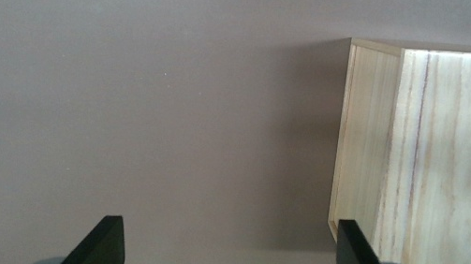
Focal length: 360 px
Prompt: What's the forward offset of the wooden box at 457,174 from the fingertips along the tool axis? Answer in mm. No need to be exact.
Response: approximately 270 millimeters

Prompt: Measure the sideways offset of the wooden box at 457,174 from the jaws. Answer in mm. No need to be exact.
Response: right: 257 millimeters

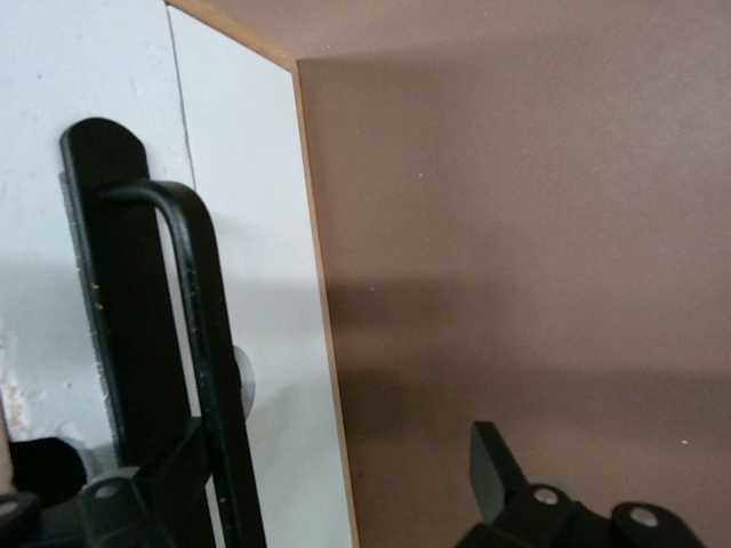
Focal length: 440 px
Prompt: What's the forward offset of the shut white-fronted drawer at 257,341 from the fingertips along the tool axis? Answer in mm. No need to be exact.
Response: approximately 59 millimeters

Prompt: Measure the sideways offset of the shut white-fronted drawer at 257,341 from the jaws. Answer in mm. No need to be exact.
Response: left: 46 millimeters

